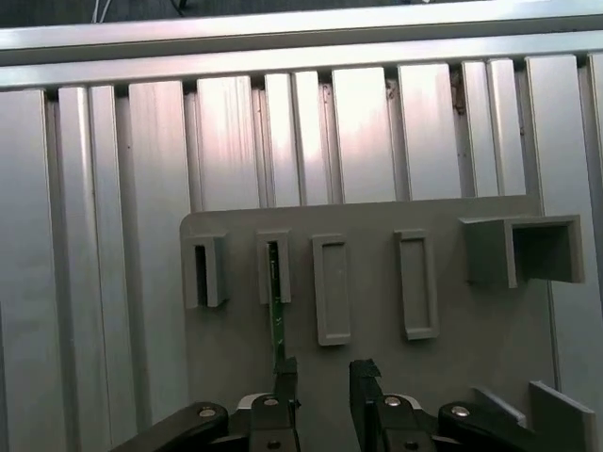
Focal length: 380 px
Query: Give me the range from the camera to point (83, 382).
Result: 20.9 cm
Query: Could you estimate how far point (577, 16) is from the camera?
Result: 22.6 cm
Query: For this image, determine the depth of point (412, 16).
Result: 22.1 cm
Query: Quick check: how far is point (83, 382) from point (412, 16)?
Result: 28.7 cm
Query: How far away does point (194, 28) sit from the point where this was shot?
Result: 21.7 cm
